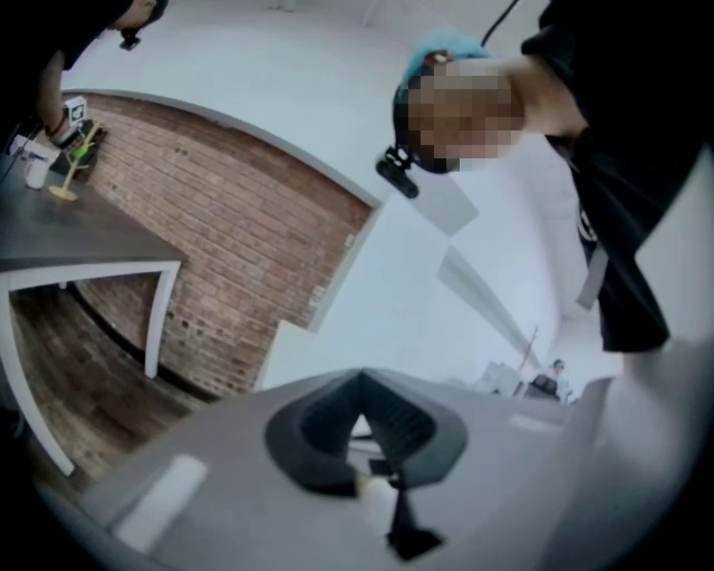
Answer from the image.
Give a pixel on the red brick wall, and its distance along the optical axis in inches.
column 247, row 222, 25in
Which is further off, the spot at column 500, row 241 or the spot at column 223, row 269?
The spot at column 500, row 241.
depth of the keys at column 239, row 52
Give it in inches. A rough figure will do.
I can't see the keys here.
